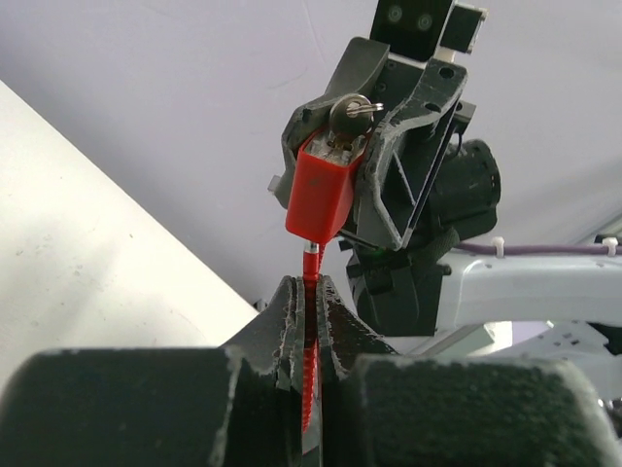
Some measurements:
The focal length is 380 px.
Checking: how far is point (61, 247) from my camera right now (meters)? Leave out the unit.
0.335
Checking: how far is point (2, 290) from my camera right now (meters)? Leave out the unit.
0.264
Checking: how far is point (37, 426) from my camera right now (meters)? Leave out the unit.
0.031
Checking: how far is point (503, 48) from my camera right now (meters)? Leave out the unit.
0.509
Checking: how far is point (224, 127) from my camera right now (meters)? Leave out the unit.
0.522
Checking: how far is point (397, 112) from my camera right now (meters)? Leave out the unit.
0.154
